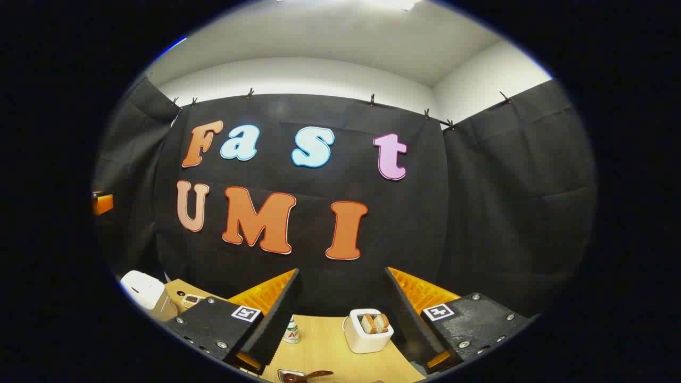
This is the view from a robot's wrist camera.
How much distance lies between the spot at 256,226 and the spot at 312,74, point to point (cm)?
181.7 cm

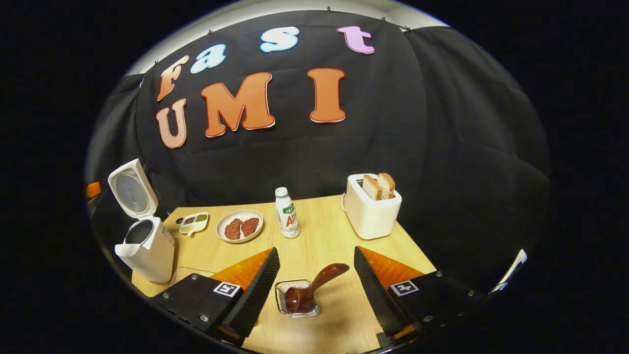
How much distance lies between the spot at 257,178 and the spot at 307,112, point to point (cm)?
41.3 cm

